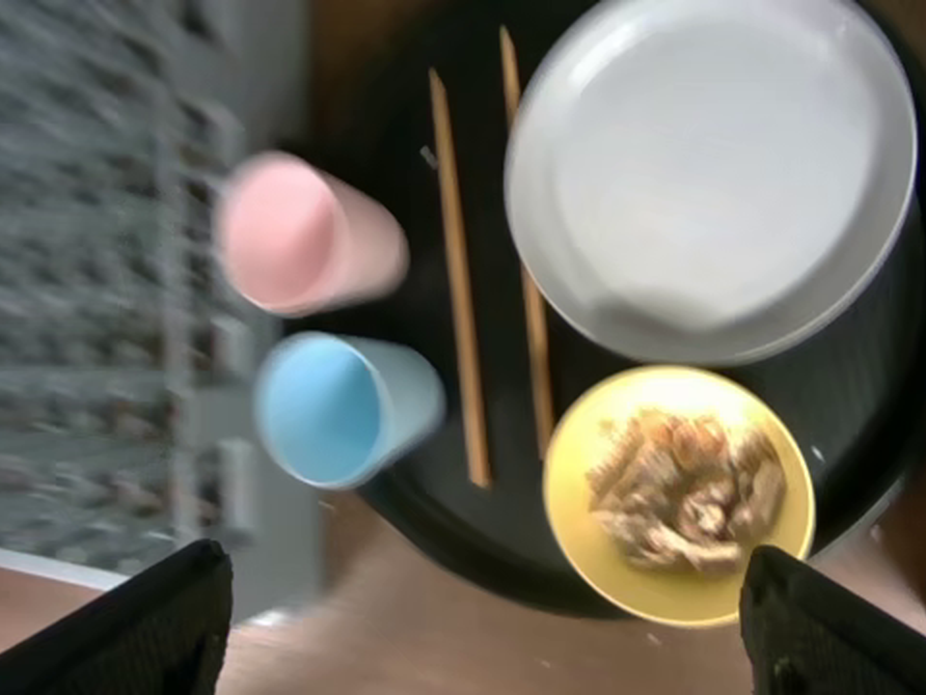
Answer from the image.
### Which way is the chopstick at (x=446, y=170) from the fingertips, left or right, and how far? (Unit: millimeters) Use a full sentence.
Lining my fingers up with the chopstick at (x=446, y=170) takes a sideways move of 23mm to the left.

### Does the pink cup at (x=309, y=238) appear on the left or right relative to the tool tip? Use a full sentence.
The side of the gripper that the pink cup at (x=309, y=238) is on is the left.

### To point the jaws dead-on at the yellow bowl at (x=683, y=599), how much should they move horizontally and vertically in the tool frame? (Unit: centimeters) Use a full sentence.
To line the gripper up with the yellow bowl at (x=683, y=599) in its own frame, it should move 9.4cm to the right and 15.9cm down.

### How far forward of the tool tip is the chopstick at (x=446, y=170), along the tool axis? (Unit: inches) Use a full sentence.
Along where the gripper points, the separation between its tips and the chopstick at (x=446, y=170) is 12.1in.

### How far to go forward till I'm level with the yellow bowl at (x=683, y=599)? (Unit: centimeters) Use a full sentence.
The remaining forward travel before the fingers are even with the yellow bowl at (x=683, y=599) is 14.6cm.

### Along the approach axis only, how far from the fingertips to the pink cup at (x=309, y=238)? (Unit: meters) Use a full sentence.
Only counting the approach direction, the pink cup at (x=309, y=238) is forward of the fingertip plane by 0.261m.

